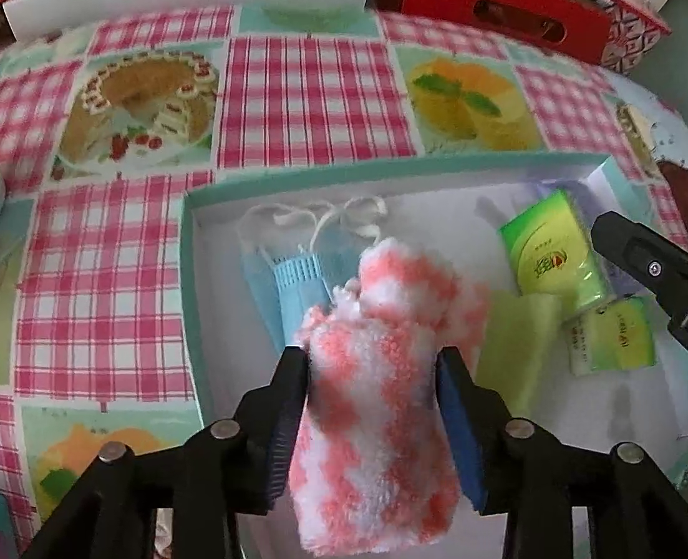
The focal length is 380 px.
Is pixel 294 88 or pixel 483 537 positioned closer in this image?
pixel 483 537

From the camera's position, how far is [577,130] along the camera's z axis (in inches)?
10.74

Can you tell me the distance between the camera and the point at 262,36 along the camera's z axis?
0.24 metres

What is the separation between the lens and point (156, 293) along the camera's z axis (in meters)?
0.17

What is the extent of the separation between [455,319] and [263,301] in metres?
0.08

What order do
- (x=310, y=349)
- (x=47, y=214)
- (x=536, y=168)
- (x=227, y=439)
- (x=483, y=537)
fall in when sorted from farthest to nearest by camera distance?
(x=536, y=168), (x=47, y=214), (x=483, y=537), (x=310, y=349), (x=227, y=439)

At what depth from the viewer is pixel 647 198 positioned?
26.5cm

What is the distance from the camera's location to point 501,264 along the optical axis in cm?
20.6

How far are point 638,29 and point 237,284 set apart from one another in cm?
71.7

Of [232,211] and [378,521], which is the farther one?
[232,211]

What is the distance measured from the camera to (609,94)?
0.31 m

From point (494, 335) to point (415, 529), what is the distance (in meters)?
0.09

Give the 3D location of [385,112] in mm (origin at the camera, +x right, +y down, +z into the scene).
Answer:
(26, -110, 234)

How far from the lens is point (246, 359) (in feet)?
0.55

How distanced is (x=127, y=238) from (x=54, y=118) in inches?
4.95

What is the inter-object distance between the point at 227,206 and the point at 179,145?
65 millimetres

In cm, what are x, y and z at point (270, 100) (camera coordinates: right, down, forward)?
(-4.9, -11.4, 22.3)

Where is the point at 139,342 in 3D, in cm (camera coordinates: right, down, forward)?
(-9.8, 3.1, 16.4)

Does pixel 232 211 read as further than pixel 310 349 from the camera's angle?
Yes

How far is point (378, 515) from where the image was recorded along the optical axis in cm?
9.5

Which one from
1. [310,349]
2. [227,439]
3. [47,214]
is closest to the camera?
[227,439]

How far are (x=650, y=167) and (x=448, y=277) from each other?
12.77 inches

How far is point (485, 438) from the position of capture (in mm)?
75
